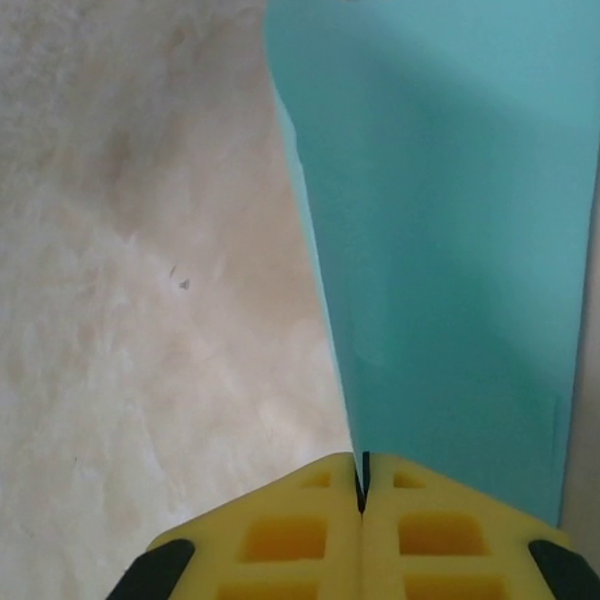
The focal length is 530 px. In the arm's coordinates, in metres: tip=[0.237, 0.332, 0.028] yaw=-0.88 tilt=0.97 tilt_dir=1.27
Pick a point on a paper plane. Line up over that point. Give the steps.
Paper plane: at (469, 223)
Spot straight below the gripper: (421, 478)
Error right in the image ≈ 0.015 m
Error up in the image ≈ 0.051 m
Image right, in the arm's axes = (cos(yaw), sin(yaw)) = (cos(-0.88), sin(-0.88)) = (0.637, -0.771)
Image up, in the arm's axes = (-sin(yaw), cos(yaw)) = (0.771, 0.637)
Move = error right × image right + error up × image up = 0.015 × (0.637, -0.771) + 0.051 × (0.771, 0.637) = (0.049, 0.021) m
Goal = tip + move = (0.237, 0.332) + (0.049, 0.021) = (0.286, 0.353) m
Length of the move = √(0.049² + 0.021²) = 0.053 m
Lined up already (within 0.02 m)? 0.053 ≥ 0.02, so no
